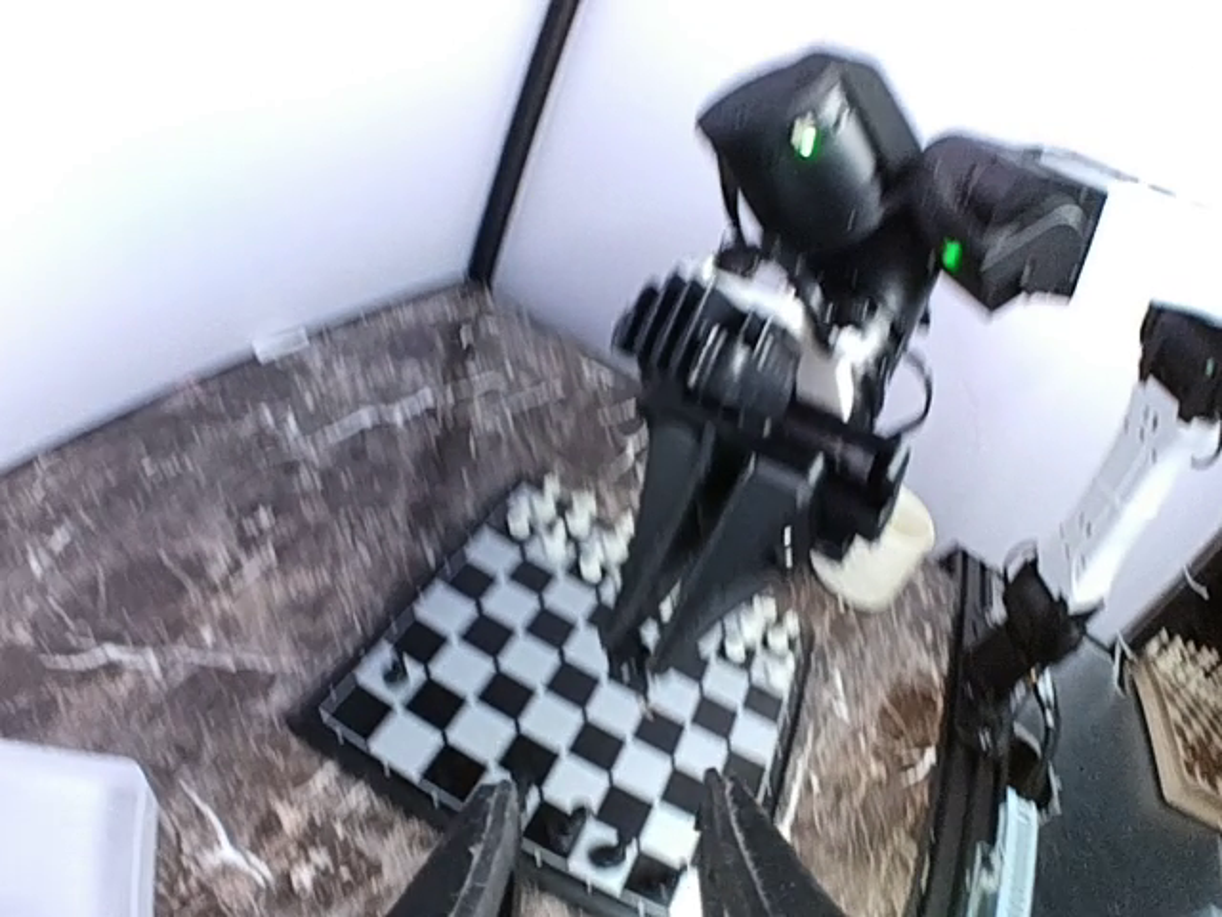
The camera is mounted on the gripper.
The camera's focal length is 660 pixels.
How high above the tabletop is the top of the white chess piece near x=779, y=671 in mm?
It reaches 17 millimeters.
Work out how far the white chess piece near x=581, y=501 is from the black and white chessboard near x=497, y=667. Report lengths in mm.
Close to 162 millimeters.
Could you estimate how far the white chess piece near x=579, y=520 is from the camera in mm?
The white chess piece near x=579, y=520 sits about 508 millimeters away.
